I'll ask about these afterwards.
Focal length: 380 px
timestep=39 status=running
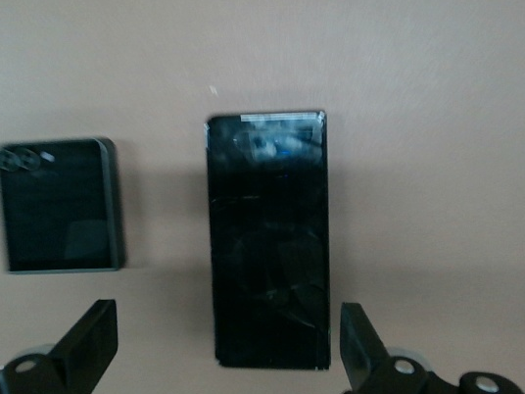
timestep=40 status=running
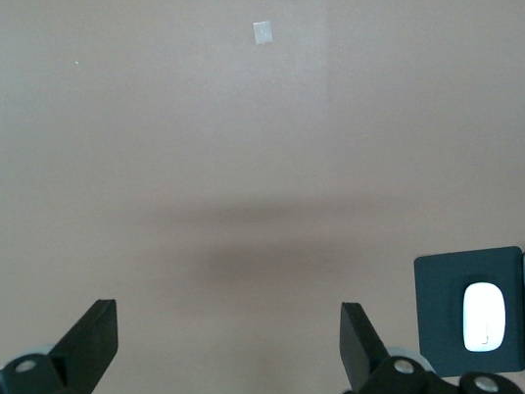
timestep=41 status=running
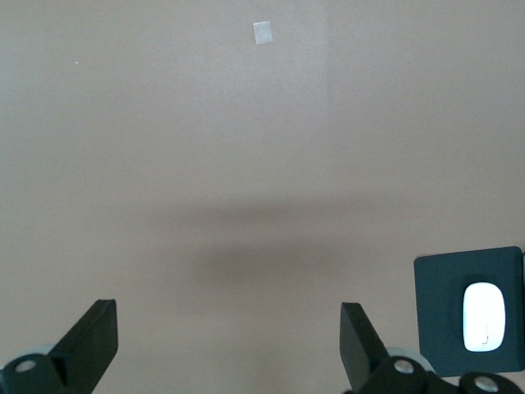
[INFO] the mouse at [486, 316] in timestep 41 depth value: 57.2 centimeters
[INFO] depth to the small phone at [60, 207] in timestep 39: 23.3 centimeters
